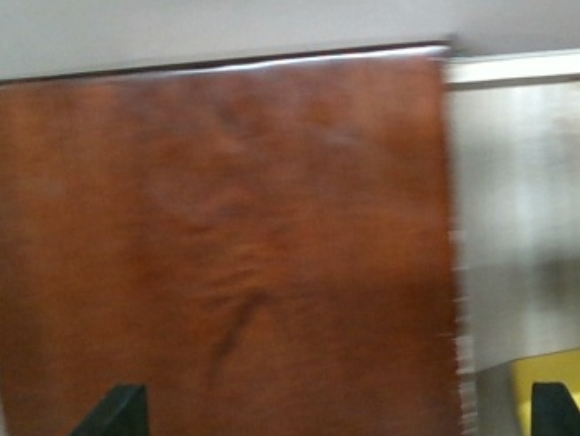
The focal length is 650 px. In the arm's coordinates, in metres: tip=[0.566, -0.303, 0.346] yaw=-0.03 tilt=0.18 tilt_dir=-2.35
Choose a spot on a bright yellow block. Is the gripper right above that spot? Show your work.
Bright yellow block: pixel (574, 367)
Going straight down, the gripper lands at: (396, 216)
Offset right in the image ≈ 0.096 m
Offset up in the image ≈ -0.113 m
Image right, in the arm's axes = (cos(yaw), sin(yaw)) = (cos(-0.03), sin(-0.03)) = (1.000, -0.030)
Image up, in the arm's axes = (-sin(yaw), cos(yaw)) = (0.030, 1.000)
Move = offset right * image right + offset up * image up = 0.096 * (1.000, -0.030) + (-0.113) * (0.030, 1.000) = (0.093, -0.116) m
Goal = tip + move = (0.566, -0.303) + (0.093, -0.116) = (0.659, -0.419) m
Length of the move = sqrt(0.093^2 + (-0.116)^2) = 0.149 m
Lined up (within 0.02 m)? 0.149 >= 0.02, so no
